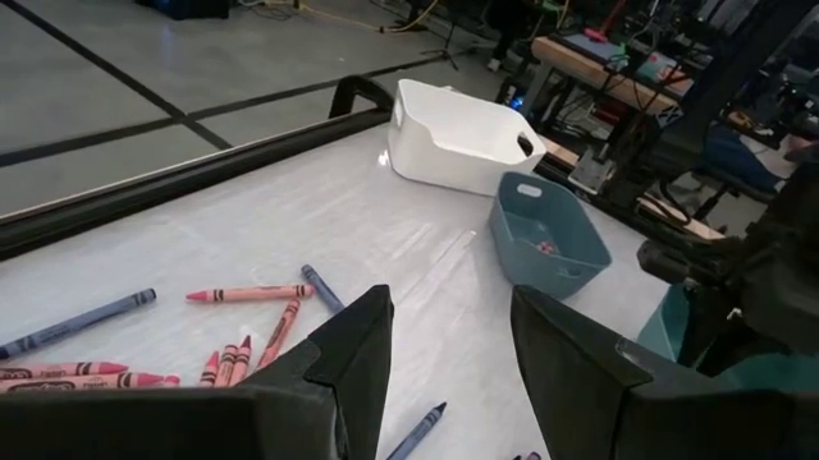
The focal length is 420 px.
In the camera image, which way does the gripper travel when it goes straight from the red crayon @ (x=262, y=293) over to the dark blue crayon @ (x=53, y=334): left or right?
Left
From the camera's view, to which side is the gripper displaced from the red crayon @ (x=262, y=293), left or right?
Right
